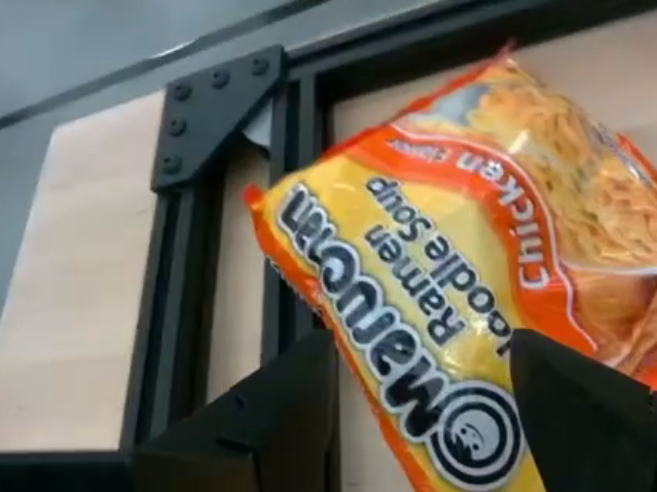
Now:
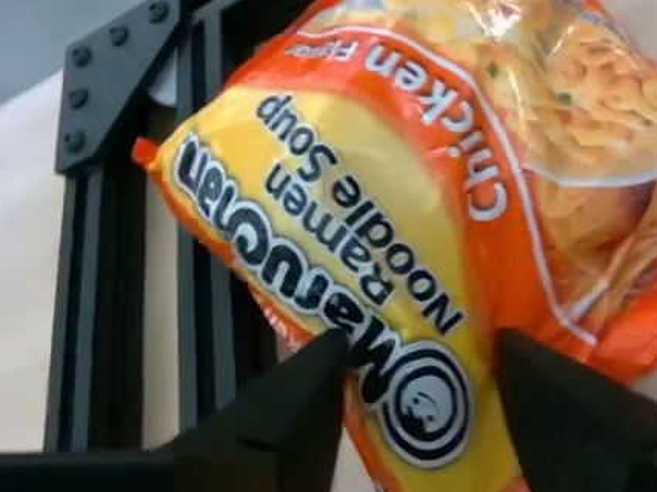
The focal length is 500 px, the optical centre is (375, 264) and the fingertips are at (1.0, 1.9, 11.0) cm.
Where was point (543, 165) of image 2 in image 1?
[575, 262]
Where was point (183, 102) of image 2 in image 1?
[277, 145]
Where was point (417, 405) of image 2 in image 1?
[465, 435]
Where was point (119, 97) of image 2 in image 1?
[217, 133]
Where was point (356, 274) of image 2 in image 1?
[427, 316]
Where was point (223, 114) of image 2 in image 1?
[333, 177]
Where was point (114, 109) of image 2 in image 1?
[212, 143]
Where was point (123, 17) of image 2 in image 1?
[226, 65]
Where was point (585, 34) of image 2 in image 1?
[614, 172]
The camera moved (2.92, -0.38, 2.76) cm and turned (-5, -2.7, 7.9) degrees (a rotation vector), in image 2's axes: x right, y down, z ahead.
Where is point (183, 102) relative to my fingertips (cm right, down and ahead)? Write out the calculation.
Match in image 1: (277, 145)
Lens distortion: small
With the camera's turn undone = (277, 145) rotated by (5, 2.7, -7.9) degrees = (281, 113)
Shift in x = 281 − 183 = 98 px
Pixels from centre = 281 − 375 = -94 px
Depth = (focal length × move right − pixels from centre × move ahead) ÷ shift = (500 × 2.92 − (-94) × 2.76) ÷ 98 = (1460 − (-259.44)) ÷ 98 = 1719.44 ÷ 98 = 17.5 cm
Right of the camera = (x − centre x) × depth ÷ focal length = (183 − 375) × 17.5 ÷ 500 = -6.7 cm
Down from the camera = (y − centre y) × depth ÷ focal length = (102 − 264) × 17.5 ÷ 500 = -5.7 cm
Offset = (right, down, depth) − fingertips = (-6.7, -5.7, 17.5) − (1.0, 1.9, 11.0) = (-7.7, -7.6, 6.5) cm
Would closing now pinch that exact spot? no
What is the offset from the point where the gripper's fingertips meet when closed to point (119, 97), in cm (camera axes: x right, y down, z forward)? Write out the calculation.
Match in image 1: (217, 133)
Lens distortion: small
With the camera's turn undone = (217, 133) rotated by (5, 2.7, -7.9) degrees = (219, 109)
Shift in x = 219 − 119 = 100 px
Pixels from centre = 219 − 375 = -156 px
Depth = (focal length × move right − pixels from centre × move ahead) ÷ shift = (500 × 2.92 − (-156) × 2.76) ÷ 100 = (1460 − (-430.56)) ÷ 100 = 1890.56 ÷ 100 = 18.9 cm
Right of the camera ≈ -9.8 cm
Down from the camera ≈ -6.4 cm
Offset = (right, down, depth) − fingertips = (-9.8, -6.4, 18.9) − (1.0, 1.9, 11.0) = (-10.8, -8.3, 7.9) cm
Would closing now pinch that exact spot? no
